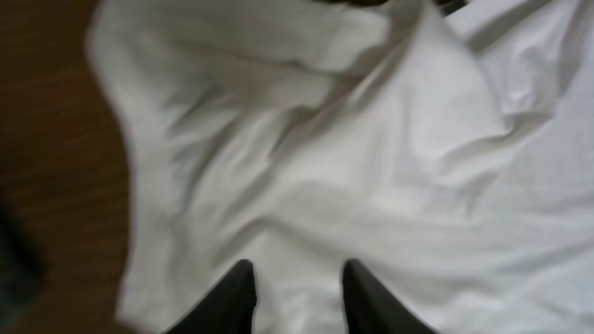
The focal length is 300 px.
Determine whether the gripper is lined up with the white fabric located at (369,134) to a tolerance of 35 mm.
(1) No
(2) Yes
1
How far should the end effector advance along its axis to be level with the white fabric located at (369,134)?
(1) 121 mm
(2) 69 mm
1
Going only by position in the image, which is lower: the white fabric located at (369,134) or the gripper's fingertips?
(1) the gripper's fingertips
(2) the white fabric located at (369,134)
1
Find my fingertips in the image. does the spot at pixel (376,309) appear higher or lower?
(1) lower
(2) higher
1
